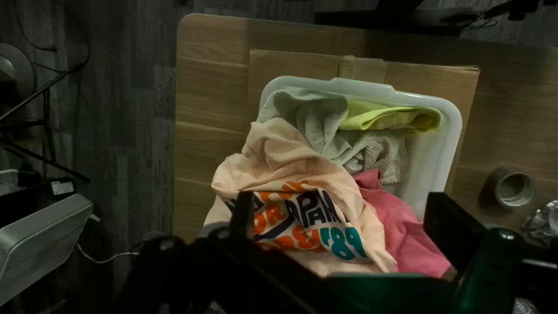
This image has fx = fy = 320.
Prompt: Tell me how far it is between point (x=54, y=279) and the whitish towel at (x=318, y=114). Answer in a sentence.
Response: From point (x=54, y=279) to the whitish towel at (x=318, y=114) it is 242.7 cm.

Prompt: Measure point (x=530, y=201) to point (x=198, y=230), straight line. Answer in a sentence.
Response: The real-world distance between point (x=530, y=201) and point (x=198, y=230) is approximately 84.7 cm.

Prompt: How far is the peach t-shirt at (x=283, y=153) away from the yellow towel at (x=388, y=117)? Answer in a sentence.
Response: From the peach t-shirt at (x=283, y=153) to the yellow towel at (x=388, y=117) it is 14.9 cm.

Prompt: For this image, determine the depth of the whitish towel at (x=318, y=114). Answer in a sentence.
Response: The camera depth at the whitish towel at (x=318, y=114) is 49.0 cm.

Prompt: From where this photo was taken, how far away is point (x=198, y=230)? Answer in a sentence.
Response: The estimated depth of point (x=198, y=230) from the camera is 94.8 cm.

Prompt: Quick one: depth of the yellow towel at (x=388, y=117)? Answer in a sentence.
Response: Measured from the camera, the yellow towel at (x=388, y=117) is 42.6 cm away.

Prompt: How far into the scene is the pink t-shirt at (x=401, y=226), counting from the camera? Answer in a sentence.
Response: The range from the camera to the pink t-shirt at (x=401, y=226) is 46.0 cm.

Prompt: If I'm looking through this camera, how far away is the peach t-shirt at (x=283, y=153)? Answer in a sentence.
Response: The estimated depth of the peach t-shirt at (x=283, y=153) from the camera is 44.5 cm.

